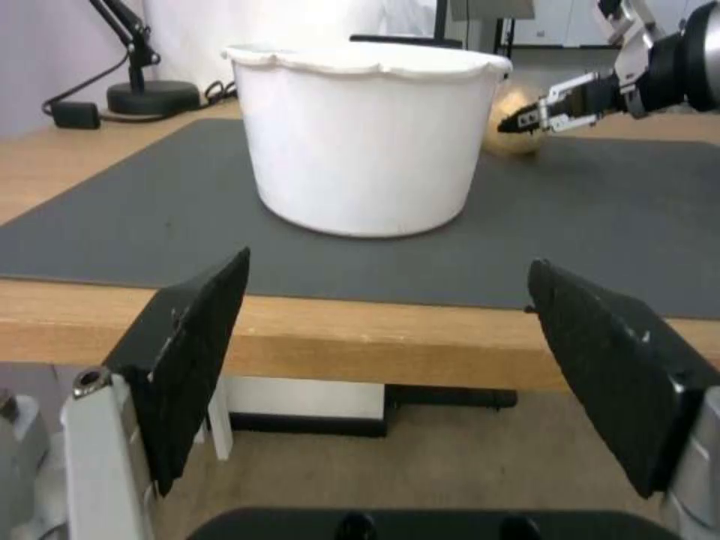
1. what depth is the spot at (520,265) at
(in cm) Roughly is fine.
Maybe 27 centimeters.
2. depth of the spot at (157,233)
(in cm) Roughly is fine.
Maybe 28 centimeters.
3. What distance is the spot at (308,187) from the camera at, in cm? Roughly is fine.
It's about 27 centimeters away.
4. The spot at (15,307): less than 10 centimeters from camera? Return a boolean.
False
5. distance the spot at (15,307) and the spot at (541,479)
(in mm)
They're about 1178 millimeters apart.
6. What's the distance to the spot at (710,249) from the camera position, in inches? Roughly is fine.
Estimated at 12 inches.
